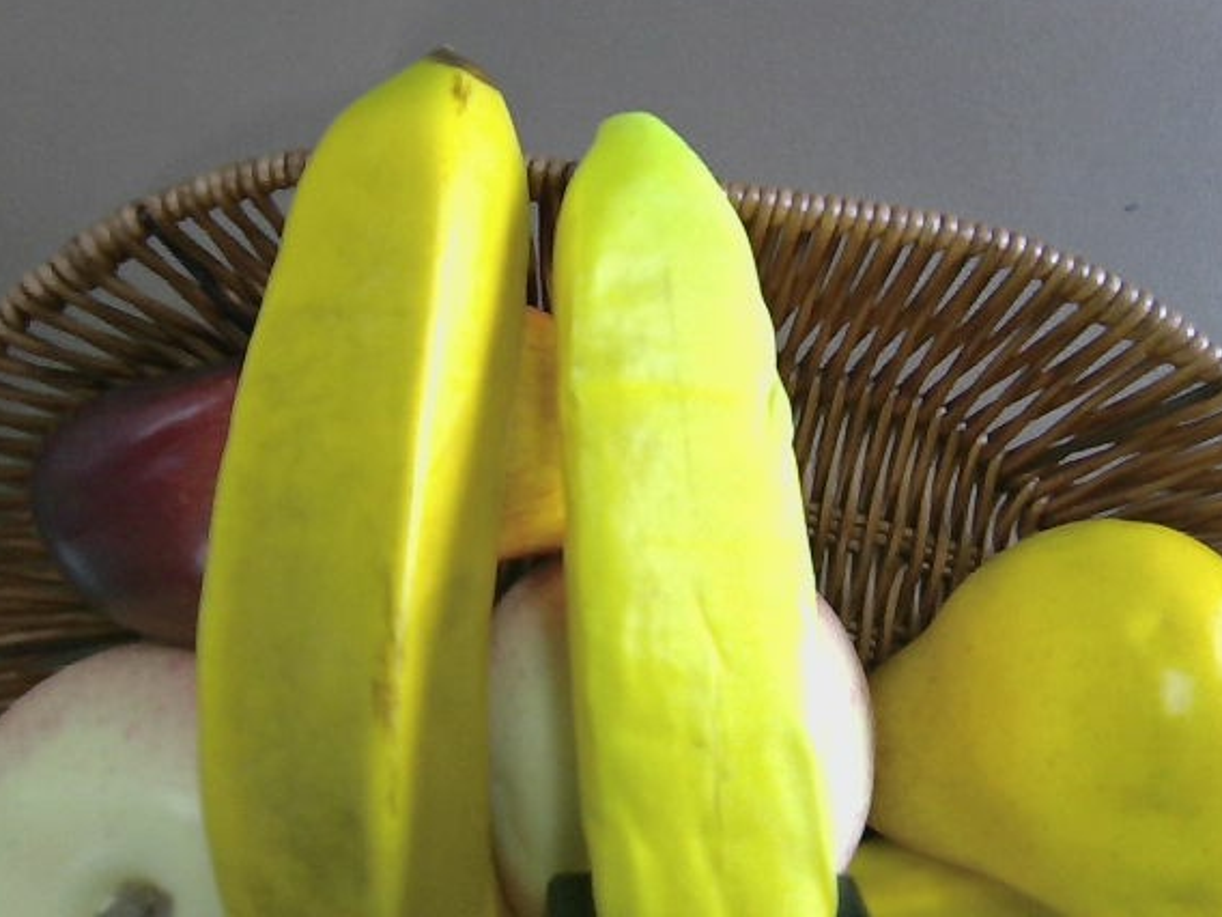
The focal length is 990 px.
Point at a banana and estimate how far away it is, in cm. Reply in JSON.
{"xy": [343, 625], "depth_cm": 13.4}
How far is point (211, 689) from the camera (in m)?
0.141
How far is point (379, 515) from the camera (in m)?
0.136
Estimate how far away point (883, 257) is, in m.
0.192
